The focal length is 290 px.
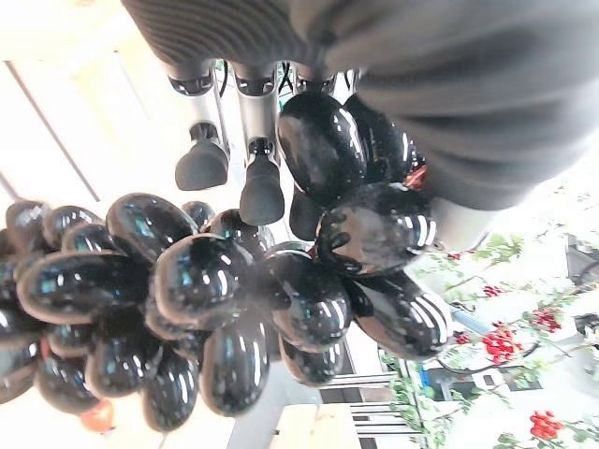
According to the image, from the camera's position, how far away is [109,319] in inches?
3.44

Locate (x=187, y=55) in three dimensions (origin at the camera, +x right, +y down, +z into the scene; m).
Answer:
(-0.032, -0.050, 0.079)

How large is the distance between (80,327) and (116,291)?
0.021 metres

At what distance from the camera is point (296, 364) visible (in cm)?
8.8

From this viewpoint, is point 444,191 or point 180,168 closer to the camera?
point 444,191

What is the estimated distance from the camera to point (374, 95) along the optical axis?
0.061 meters

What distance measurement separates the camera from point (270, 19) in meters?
0.061

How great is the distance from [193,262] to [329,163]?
0.046m

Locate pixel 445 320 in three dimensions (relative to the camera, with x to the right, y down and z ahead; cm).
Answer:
(3.9, 2.2, 8.3)

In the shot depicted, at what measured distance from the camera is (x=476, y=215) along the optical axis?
0.076m

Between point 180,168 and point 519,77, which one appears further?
point 180,168

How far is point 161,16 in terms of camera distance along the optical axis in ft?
0.221

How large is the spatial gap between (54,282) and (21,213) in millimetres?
55

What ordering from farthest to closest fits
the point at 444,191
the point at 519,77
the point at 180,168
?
the point at 180,168, the point at 444,191, the point at 519,77

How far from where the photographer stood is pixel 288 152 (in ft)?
0.297

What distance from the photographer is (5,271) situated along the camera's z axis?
0.326ft

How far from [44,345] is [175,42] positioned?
0.108 meters
